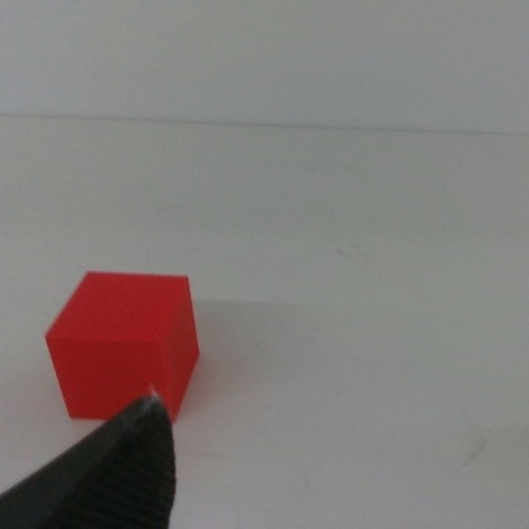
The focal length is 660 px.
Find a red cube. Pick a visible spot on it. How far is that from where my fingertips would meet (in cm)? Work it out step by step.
Where the fingertips would meet: pixel (378, 440), depth ~ 11.9 cm
Red cube: pixel (124, 329), depth ~ 29.5 cm
Forward = object depth - fingertip depth = 29.5 - 11.9 = 17.6 cm
Right of the fingertips ~ -10.2 cm
Down from the fingertips ~ -0.2 cm
Total distance = sqrt(forward**2 + right**2 + down**2) = sqrt(17.6**2 + (-10.2)**2 + (-0.2)**2) = 20.3 cm
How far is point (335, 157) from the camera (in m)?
0.565
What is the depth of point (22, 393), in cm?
32.7
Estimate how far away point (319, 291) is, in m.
0.408
